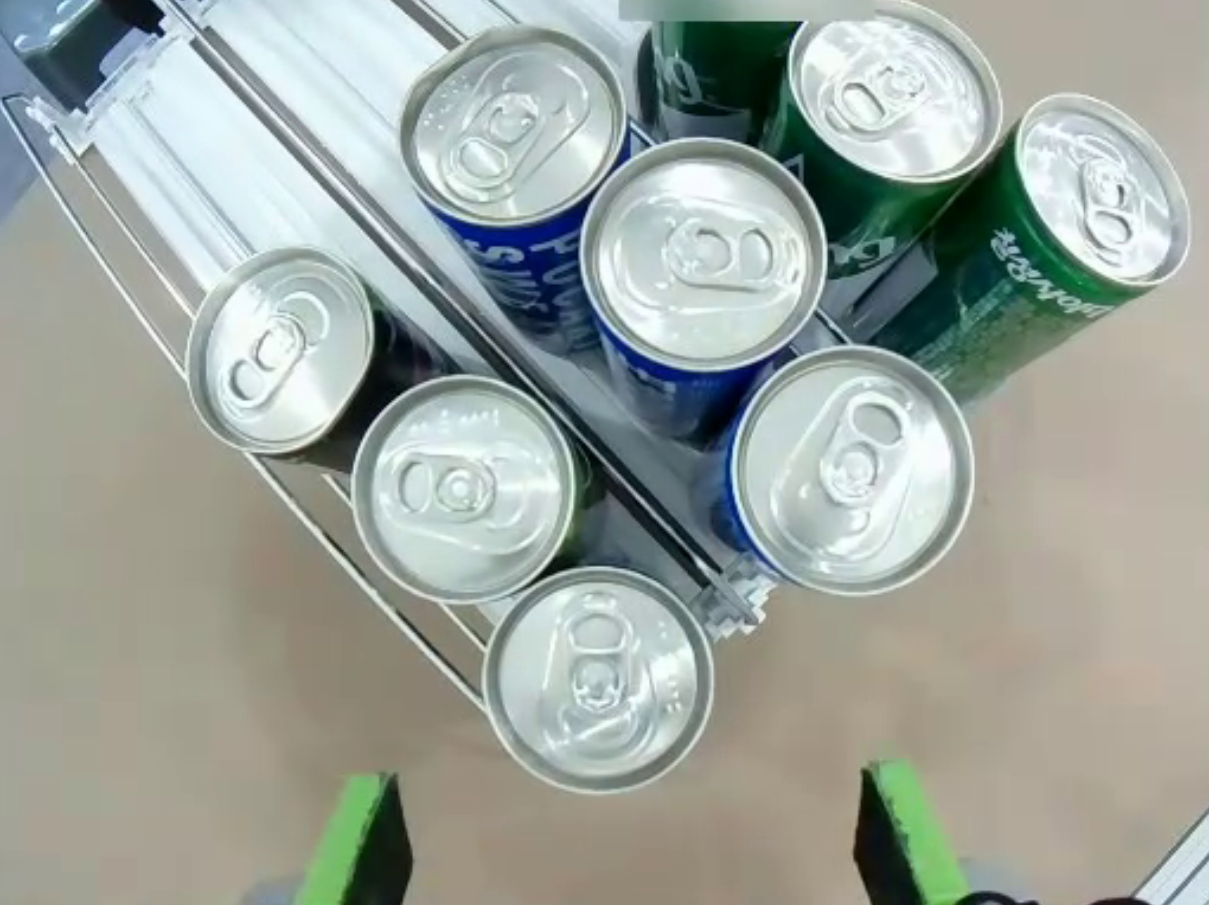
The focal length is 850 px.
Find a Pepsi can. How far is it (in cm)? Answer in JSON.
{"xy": [702, 238], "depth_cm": 17.2}
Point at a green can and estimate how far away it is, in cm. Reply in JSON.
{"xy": [885, 119], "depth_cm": 17.2}
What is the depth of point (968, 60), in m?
0.17
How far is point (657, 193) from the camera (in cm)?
17.3
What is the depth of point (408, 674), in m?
0.32
